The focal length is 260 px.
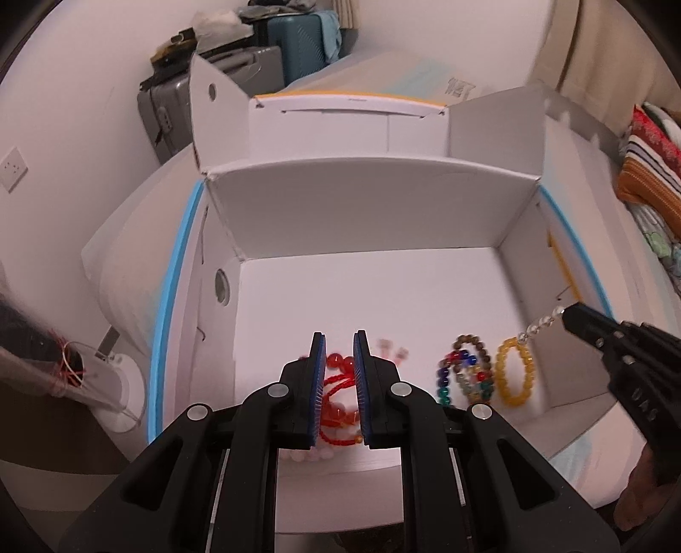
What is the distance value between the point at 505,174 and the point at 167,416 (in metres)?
0.33

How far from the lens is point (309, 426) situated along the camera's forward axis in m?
0.07

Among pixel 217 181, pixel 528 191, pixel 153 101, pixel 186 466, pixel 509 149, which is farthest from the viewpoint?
pixel 153 101

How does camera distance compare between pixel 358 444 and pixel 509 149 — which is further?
pixel 509 149

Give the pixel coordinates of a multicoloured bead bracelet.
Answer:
[463, 372]

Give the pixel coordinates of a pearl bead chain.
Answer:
(541, 325)

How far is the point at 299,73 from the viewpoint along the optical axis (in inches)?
28.74

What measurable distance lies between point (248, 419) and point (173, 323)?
96 mm

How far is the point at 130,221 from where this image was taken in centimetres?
31.1

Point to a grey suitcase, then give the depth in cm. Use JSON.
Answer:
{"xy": [172, 106], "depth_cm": 45.1}

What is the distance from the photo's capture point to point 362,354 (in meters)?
0.10

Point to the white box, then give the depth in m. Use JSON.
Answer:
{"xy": [375, 204], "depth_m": 0.233}

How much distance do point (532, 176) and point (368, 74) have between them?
2.509ft

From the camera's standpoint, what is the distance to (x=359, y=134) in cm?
37.6

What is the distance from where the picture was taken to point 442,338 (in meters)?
0.24

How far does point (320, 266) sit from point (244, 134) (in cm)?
23.2

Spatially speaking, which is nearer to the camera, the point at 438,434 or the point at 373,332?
the point at 438,434

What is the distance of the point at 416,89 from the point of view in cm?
65.6

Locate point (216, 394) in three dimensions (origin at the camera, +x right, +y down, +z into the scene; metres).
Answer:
(-0.094, 0.088, 0.172)

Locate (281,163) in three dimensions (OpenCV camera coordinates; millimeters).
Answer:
(-44, -90, 185)

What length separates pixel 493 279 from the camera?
0.28 meters

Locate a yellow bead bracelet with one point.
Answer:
(515, 370)

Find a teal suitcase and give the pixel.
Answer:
[297, 43]
